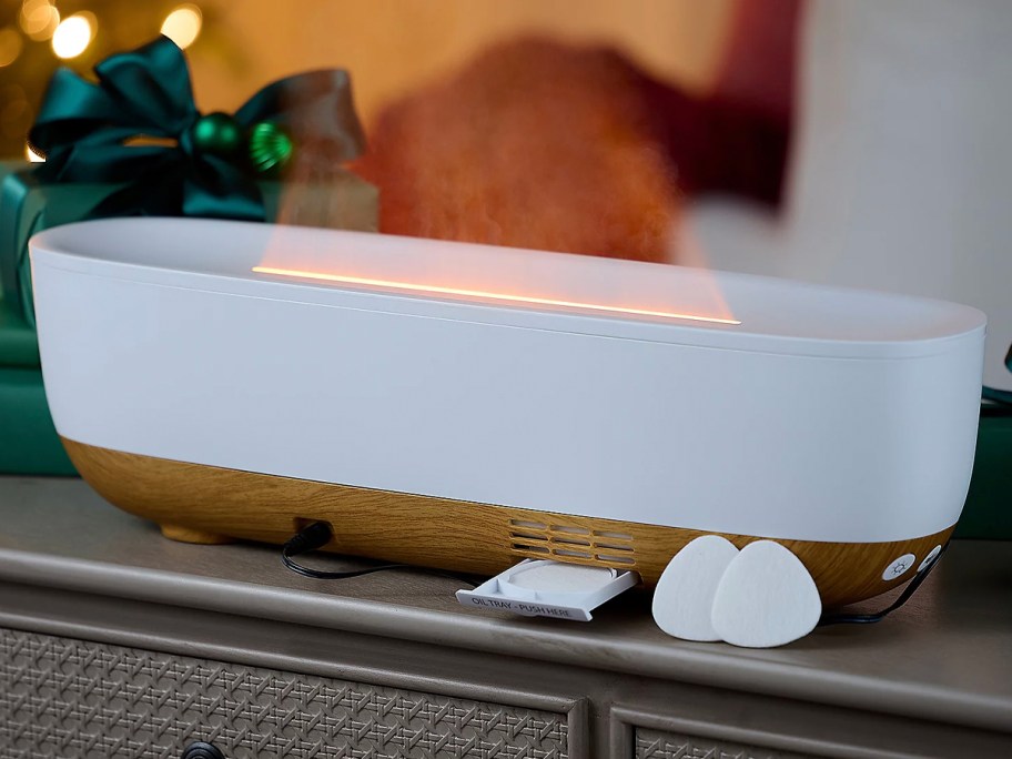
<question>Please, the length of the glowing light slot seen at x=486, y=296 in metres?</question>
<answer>It's about 0.178 m long.</answer>
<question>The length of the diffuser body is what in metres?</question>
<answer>close to 0.299 m</answer>
